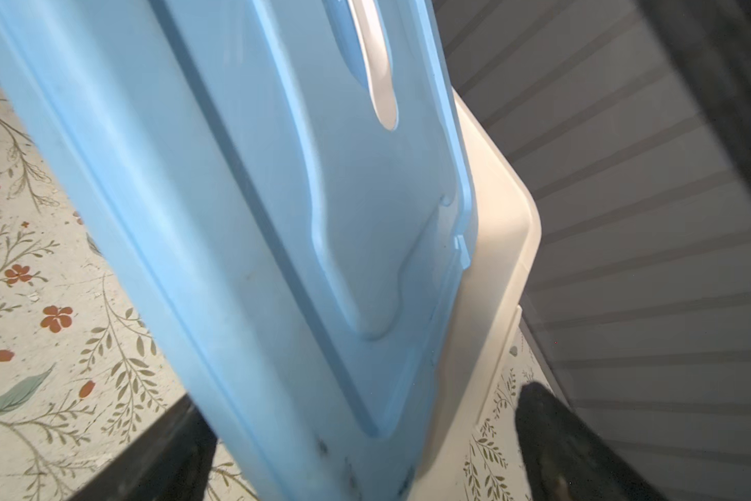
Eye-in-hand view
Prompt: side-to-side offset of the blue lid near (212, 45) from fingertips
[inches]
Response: 1.3 in to the left

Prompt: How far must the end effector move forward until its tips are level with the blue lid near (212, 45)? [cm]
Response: about 2.2 cm

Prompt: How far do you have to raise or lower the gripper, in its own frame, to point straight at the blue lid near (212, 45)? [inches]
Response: 3.2 in up

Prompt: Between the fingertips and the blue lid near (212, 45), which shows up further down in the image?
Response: the fingertips

